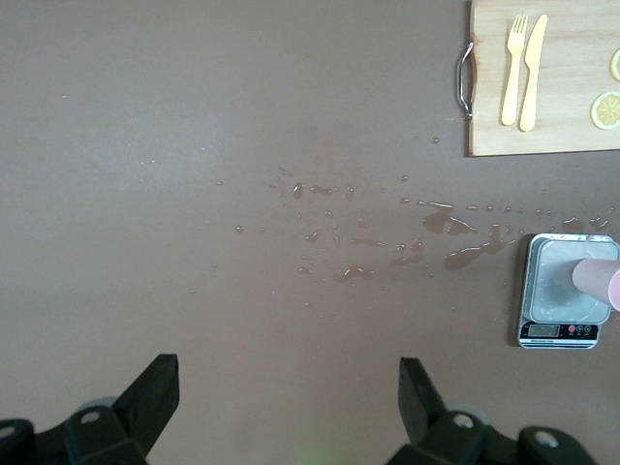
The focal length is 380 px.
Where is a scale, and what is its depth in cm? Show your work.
Pixel: (560, 317)
Edge pixels: (562, 348), (575, 234)
Size in pixels = sqrt((575 - 562)**2 + (348 - 234)**2) = 115 px
Physical size ~ 20.3 cm
Depth = focal length * physical size / size in pixels = 380 * 20.3 / 115 = 67.1 cm
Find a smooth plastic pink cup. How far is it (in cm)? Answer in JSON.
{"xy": [595, 276], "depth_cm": 56.2}
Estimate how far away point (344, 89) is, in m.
0.587
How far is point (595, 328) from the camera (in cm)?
64.5
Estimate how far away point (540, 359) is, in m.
0.679
